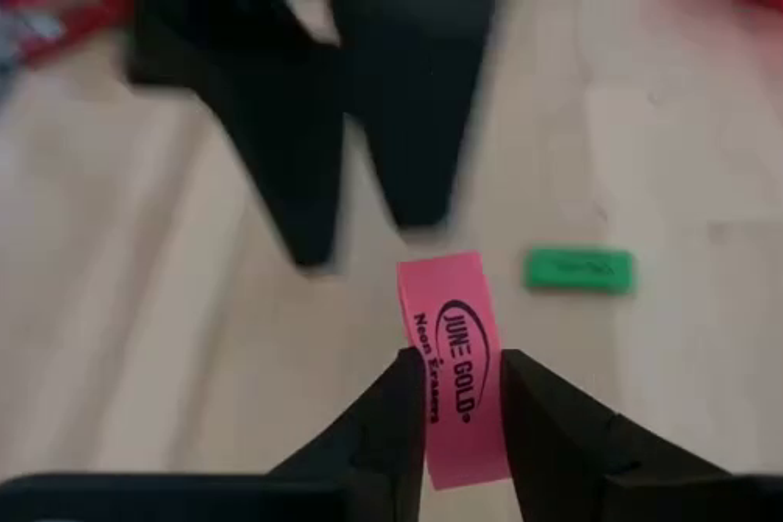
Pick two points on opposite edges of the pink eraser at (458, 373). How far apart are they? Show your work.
True size ≈ 4.8 cm
Endpoints: (439, 257), (476, 483)
Size in the image = √((476 - 439)² + (483 - 257)²) = 229 px
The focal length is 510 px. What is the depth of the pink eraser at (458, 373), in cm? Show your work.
Distance from the camera = focal length × true size / size in the image = 510 × 4.8 / 229 = 10.7 cm
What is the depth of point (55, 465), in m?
0.228
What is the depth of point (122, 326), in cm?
25.9
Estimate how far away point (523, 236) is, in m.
0.250
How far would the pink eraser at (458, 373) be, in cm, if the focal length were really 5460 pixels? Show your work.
Distance from the camera = focal length × true size / size in the image = 5460 × 4.8 / 229 = 114.4 cm
